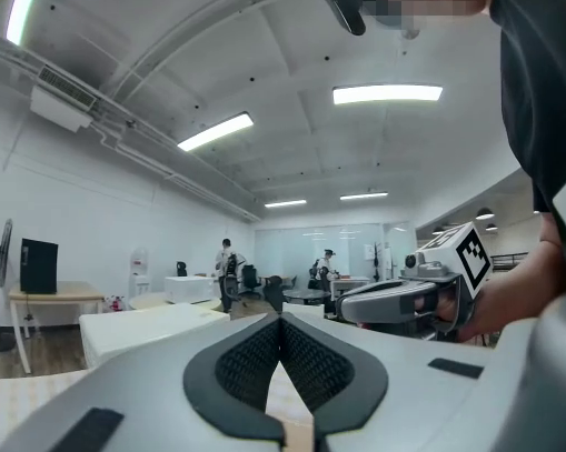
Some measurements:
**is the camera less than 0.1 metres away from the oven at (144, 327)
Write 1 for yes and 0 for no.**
0

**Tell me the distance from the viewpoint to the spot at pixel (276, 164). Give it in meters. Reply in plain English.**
Roughly 4.3 metres.

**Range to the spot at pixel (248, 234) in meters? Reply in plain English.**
Depth: 5.9 metres.

